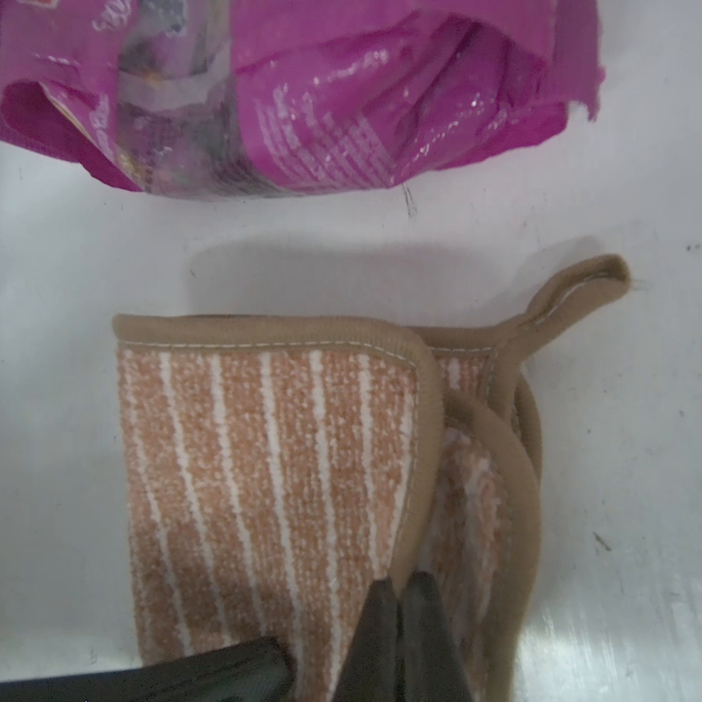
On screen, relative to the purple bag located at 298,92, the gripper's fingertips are lower.
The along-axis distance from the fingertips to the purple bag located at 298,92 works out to 0.030 m.
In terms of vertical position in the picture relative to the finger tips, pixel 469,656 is further down.
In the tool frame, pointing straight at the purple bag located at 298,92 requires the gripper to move up.
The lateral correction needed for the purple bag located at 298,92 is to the left.
